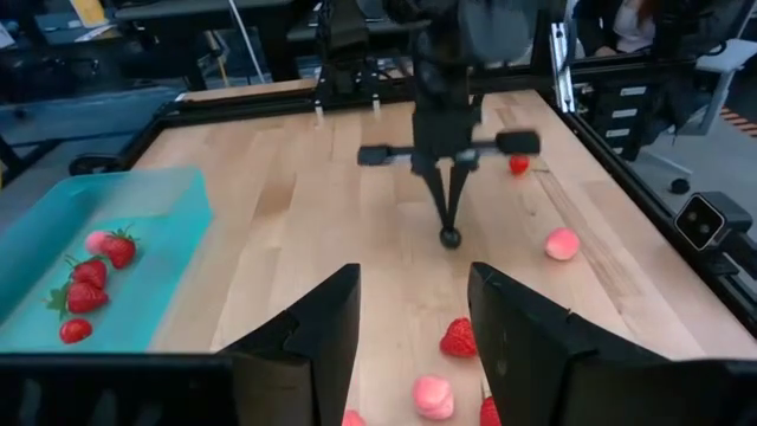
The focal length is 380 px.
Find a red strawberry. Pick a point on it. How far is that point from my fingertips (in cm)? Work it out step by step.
Where the fingertips would meet: pixel (417, 284), depth ≈ 11.0 cm
Red strawberry: pixel (458, 342), depth ≈ 29.6 cm
Ahead = object depth - fingertip depth = 29.6 - 11.0 = 18.6 cm
Right of the fingertips ≈ 4.9 cm
Down from the fingertips ≈ 7.8 cm
Straight-line distance = √(ahead² + right² + down²) = √(18.6² + 4.9² + 7.8²) = 20.8 cm
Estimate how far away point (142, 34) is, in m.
1.050
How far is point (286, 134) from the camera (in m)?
0.685
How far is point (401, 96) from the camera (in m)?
0.747
